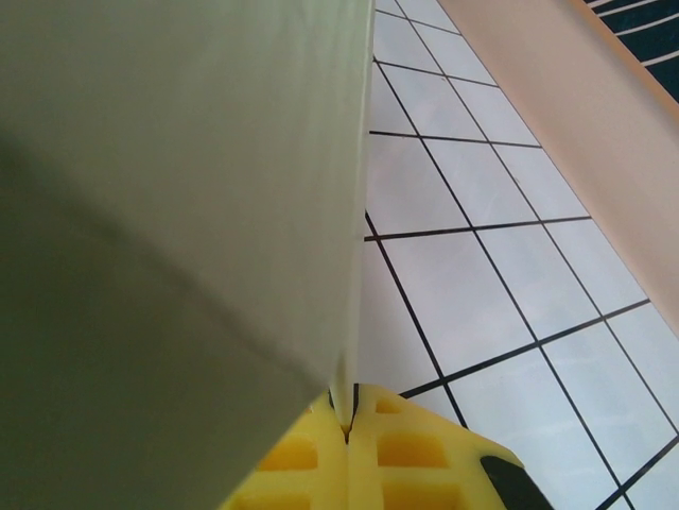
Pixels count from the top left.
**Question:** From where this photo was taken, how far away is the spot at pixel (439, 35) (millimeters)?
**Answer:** 522 mm.

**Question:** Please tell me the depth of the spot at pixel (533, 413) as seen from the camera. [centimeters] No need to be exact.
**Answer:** 26 cm.

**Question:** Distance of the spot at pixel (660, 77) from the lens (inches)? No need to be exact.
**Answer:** 17 in.

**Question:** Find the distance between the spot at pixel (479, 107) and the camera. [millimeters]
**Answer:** 464 mm.

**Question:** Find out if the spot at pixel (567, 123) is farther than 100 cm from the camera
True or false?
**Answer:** False.

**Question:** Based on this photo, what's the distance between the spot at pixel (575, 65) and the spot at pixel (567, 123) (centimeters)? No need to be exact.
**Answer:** 7 cm.

